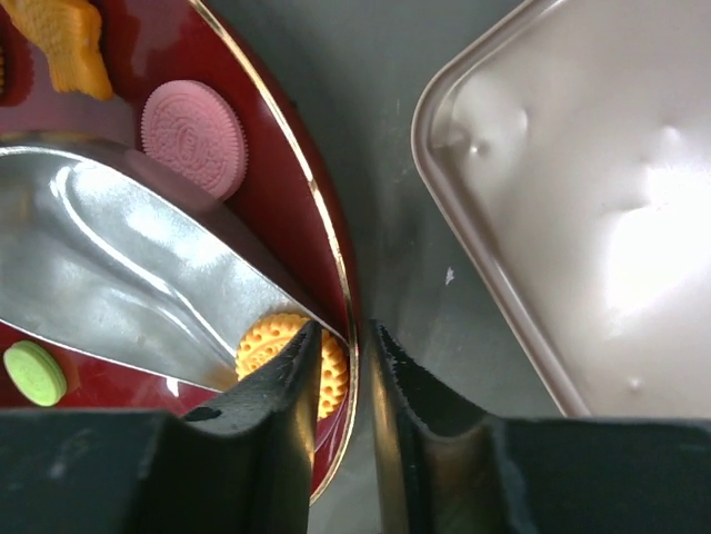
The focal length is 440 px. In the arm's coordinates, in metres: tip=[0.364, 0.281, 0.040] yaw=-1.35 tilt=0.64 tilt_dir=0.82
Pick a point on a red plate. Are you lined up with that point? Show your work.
Red plate: at (157, 41)
Spot straight below the gripper: (346, 327)
Gap right in the picture ≈ -0.079 m
Gap up in the picture ≈ 0.094 m
Picture right, in the arm's axes = (cos(yaw), sin(yaw)) = (cos(-1.35), sin(-1.35)) = (0.219, -0.976)
Picture up, in the arm's axes = (-sin(yaw), cos(yaw)) = (0.976, 0.219)
Move = gap right * picture right + gap up * picture up = -0.079 * (0.219, -0.976) + 0.094 * (0.976, 0.219) = (0.074, 0.098) m
Goal = tip + move = (0.364, 0.281) + (0.074, 0.098) = (0.438, 0.379) m
Length of the move = sqrt(0.074^2 + 0.098^2) = 0.123 m
Lined up (within 0.02 m)? 0.123 >= 0.02, so no
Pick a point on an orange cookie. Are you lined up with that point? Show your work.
Orange cookie: at (62, 27)
Spot straight below the gripper: (346, 327)
Gap right in the picture ≈ -0.111 m
Gap up in the picture ≈ 0.098 m
Picture right, in the arm's axes = (cos(yaw), sin(yaw)) = (cos(-1.35), sin(-1.35)) = (0.219, -0.976)
Picture up, in the arm's axes = (-sin(yaw), cos(yaw)) = (0.976, 0.219)
Move = gap right * picture right + gap up * picture up = -0.111 * (0.219, -0.976) + 0.098 * (0.976, 0.219) = (0.071, 0.130) m
Goal = tip + move = (0.364, 0.281) + (0.071, 0.130) = (0.435, 0.411) m
Length of the move = sqrt(0.071^2 + 0.130^2) = 0.148 m
Lined up (within 0.02 m)? 0.148 >= 0.02, so no
